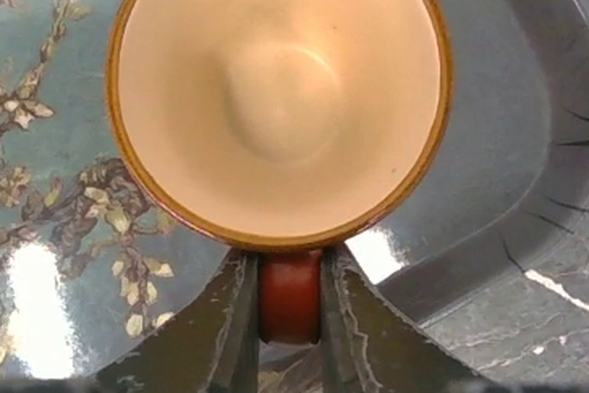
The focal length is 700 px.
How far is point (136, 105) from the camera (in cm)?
12.7
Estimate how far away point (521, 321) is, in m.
0.19
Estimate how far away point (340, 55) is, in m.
0.13
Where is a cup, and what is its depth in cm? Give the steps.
Pixel: (279, 67)
Endpoints: (120, 7), (409, 193)
Apparent size = √((409 − 120)² + (193 − 7)²) = 344 px
True size ≈ 6.2 cm
Depth = focal length × true size / apparent size = 700 × 6.2 / 344 = 12.6 cm
